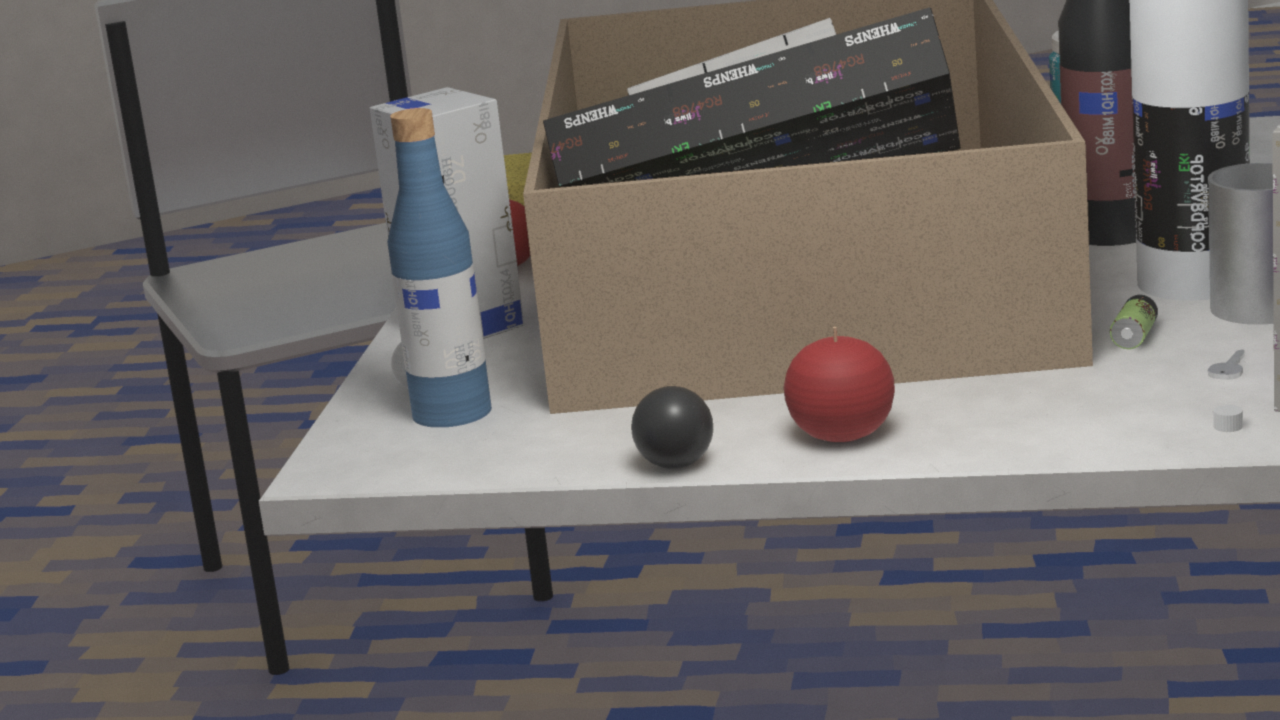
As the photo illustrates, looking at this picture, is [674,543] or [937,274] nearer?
[937,274]

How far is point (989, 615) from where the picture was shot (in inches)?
119.73

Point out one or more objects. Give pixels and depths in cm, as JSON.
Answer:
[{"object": "key", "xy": [1228, 368], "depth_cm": 165.7}, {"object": "bottle", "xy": [434, 285], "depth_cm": 167.4}]

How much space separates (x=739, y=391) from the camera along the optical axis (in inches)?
67.24

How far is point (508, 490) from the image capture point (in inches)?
62.65

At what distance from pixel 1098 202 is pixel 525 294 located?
0.490 metres

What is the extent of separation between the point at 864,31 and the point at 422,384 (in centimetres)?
42.1

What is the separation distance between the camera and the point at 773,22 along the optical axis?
2.212m

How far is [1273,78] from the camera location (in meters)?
5.456

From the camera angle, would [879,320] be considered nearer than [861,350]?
No

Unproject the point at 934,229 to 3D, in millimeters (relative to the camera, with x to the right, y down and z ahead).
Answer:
(211, -94, 1663)

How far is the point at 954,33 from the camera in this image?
221.4 cm

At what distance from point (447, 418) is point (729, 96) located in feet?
1.052

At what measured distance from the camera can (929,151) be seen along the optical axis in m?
1.899

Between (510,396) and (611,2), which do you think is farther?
(611,2)

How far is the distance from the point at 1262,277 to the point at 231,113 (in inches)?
73.17

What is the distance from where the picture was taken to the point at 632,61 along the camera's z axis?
2.227 metres

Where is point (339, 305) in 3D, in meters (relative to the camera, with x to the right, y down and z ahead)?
(-0.396, -0.072, 3.054)
